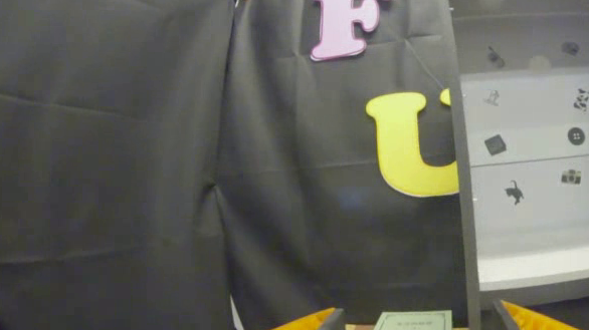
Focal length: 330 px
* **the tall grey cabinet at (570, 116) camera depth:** 434mm
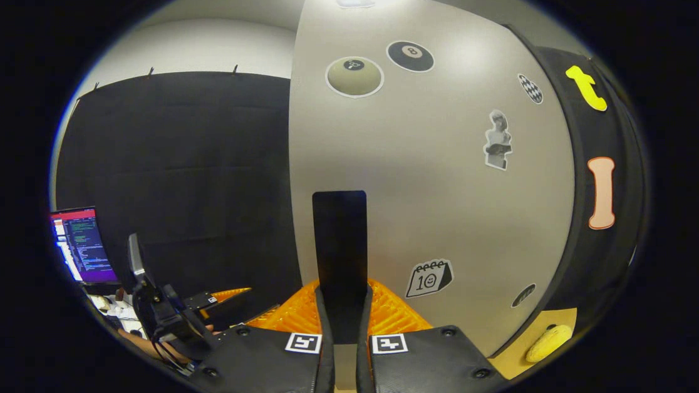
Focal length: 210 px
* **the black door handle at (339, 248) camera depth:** 102mm
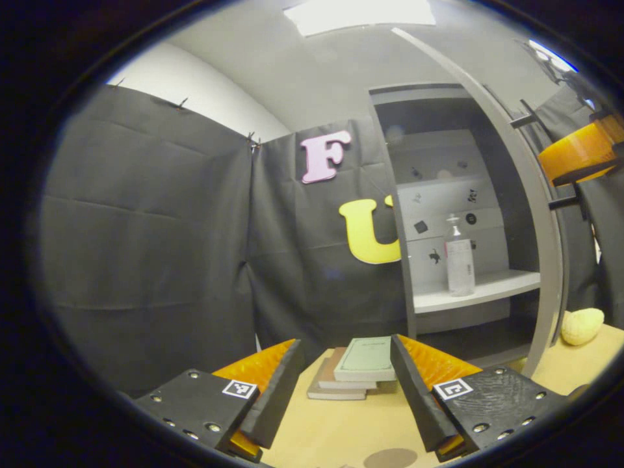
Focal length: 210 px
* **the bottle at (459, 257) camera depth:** 215mm
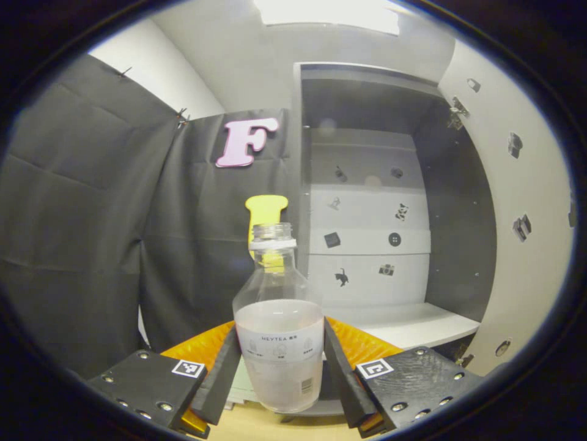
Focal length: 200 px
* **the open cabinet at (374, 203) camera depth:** 259mm
